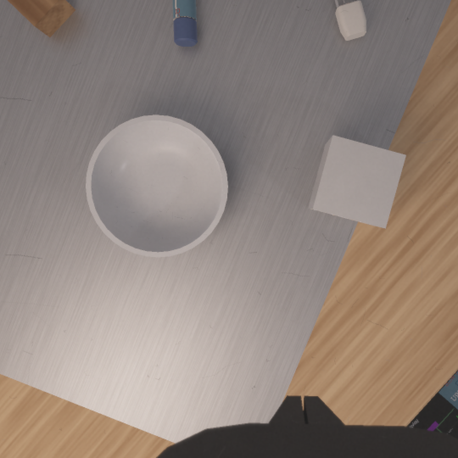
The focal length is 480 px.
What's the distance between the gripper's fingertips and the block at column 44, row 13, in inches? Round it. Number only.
10
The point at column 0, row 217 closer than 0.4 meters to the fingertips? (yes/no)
Yes.
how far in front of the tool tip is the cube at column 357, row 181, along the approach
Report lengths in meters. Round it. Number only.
0.12
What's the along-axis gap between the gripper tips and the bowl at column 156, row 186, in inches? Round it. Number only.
6
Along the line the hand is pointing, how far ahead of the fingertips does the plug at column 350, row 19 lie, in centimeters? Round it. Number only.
15
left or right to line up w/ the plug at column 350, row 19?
right
